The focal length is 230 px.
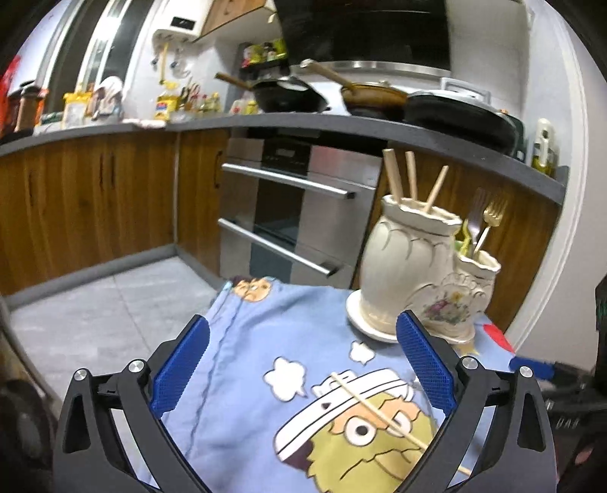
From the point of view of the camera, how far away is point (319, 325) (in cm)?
25.0

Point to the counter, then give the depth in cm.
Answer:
(266, 120), 62.2 cm

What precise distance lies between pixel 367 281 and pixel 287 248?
1.668 feet

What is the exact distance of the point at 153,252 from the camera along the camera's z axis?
1146 mm

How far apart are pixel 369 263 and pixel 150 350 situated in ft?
2.759

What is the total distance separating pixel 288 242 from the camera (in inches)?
28.17

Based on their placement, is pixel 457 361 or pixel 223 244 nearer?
pixel 457 361

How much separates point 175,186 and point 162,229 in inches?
10.00

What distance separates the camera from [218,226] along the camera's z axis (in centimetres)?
92.2

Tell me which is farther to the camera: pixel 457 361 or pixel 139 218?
pixel 139 218

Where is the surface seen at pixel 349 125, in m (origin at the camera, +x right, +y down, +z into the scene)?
(0.106, -0.292, 0.484)

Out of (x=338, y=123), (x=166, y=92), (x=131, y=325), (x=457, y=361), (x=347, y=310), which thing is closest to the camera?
(x=457, y=361)

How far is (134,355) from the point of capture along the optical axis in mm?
612

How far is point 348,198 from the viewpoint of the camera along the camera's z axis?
1.764 feet

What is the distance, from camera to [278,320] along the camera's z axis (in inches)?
9.56

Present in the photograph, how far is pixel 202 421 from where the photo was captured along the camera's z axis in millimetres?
123

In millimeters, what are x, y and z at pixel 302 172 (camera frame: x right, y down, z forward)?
(-5, -217, 625)

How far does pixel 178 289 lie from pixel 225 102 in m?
1.330
